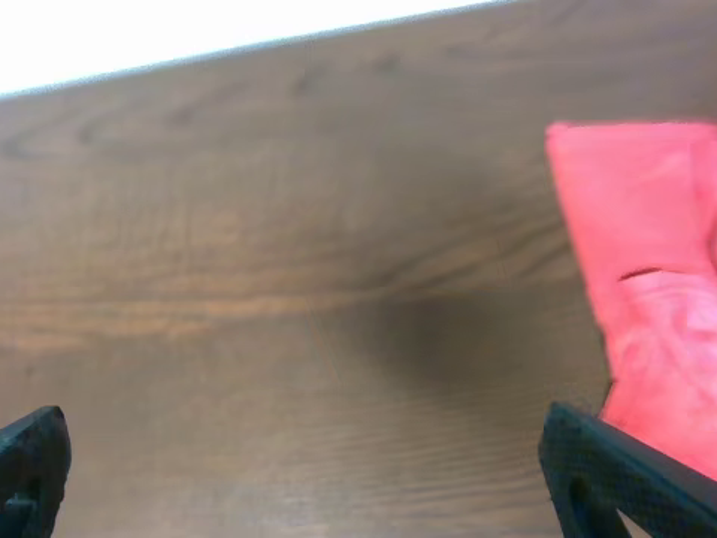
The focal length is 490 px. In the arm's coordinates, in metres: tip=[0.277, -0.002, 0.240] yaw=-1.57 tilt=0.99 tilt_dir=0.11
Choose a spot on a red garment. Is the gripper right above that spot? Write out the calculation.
Red garment: pixel (668, 186)
Going straight down, the gripper lands at: (365, 527)
Error right in the picture ≈ 0.255 m
Error up in the picture ≈ 0.234 m
Picture right, in the arm's axes = (cos(yaw), sin(yaw)) = (cos(-1.57), sin(-1.57)) = (0.001, -1.000)
Picture up, in the arm's axes = (-sin(yaw), cos(yaw)) = (1.000, 0.001)
Move = error right × picture right + error up × picture up = 0.255 × (0.001, -1.000) + 0.234 × (1.000, 0.001) = (0.234, -0.255) m
New position = tip + move = (0.277, -0.002) + (0.234, -0.255) = (0.511, -0.257) m
Length of the move = √(0.234² + (-0.255)²) = 0.346 m
Lined up (within 0.02 m)? 0.346 ≥ 0.02, so no
